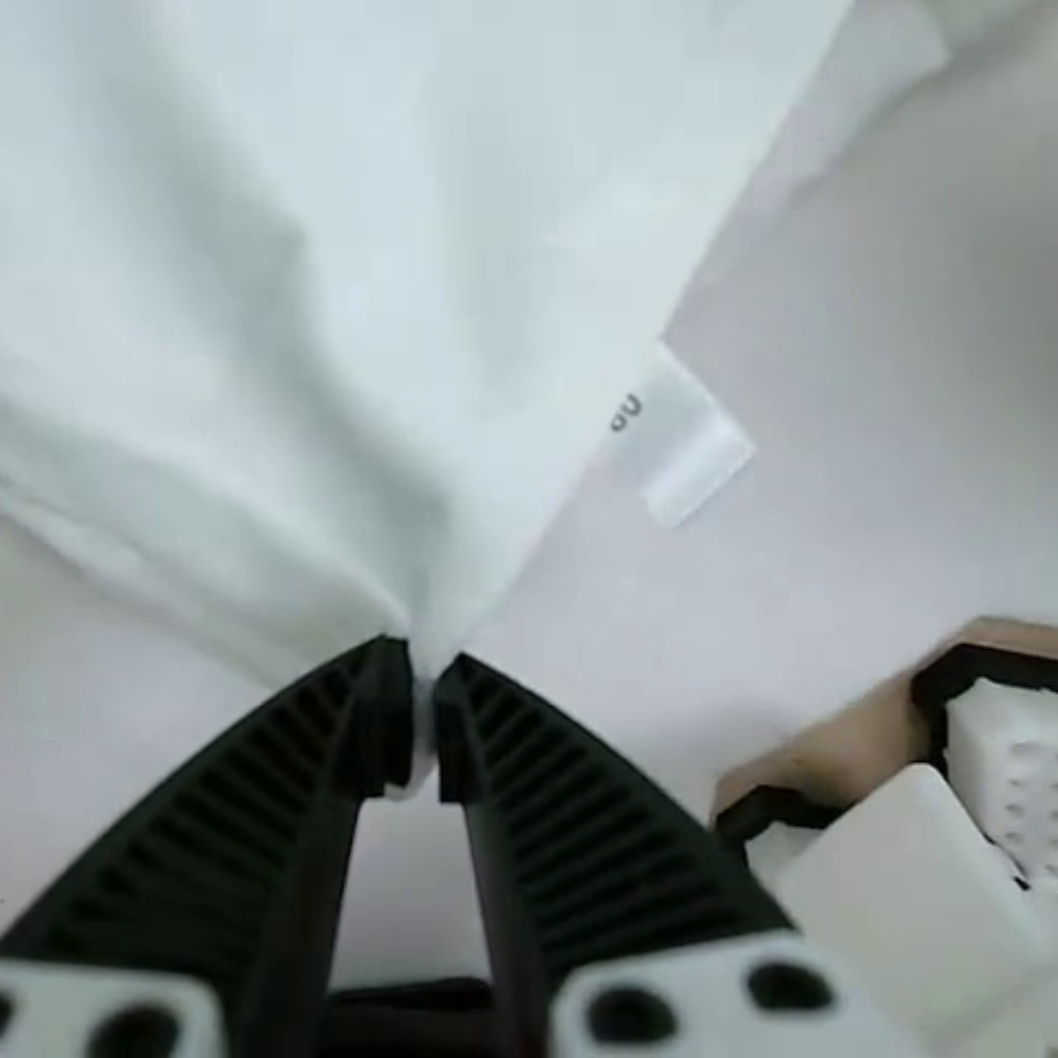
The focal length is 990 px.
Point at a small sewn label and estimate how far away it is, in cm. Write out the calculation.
Position in the image: (675, 450)
Edges: (628, 477), (713, 397)
Size in pixels = √((713 - 628)² + (477 - 397)²) = 117 px
Physical size ≈ 2.1 cm
Distance from the camera = focal length × physical size / size in pixels = 990 × 2.1 / 117 = 17.8 cm
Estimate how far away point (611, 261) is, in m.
0.16
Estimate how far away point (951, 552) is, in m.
0.20
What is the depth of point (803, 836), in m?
0.23
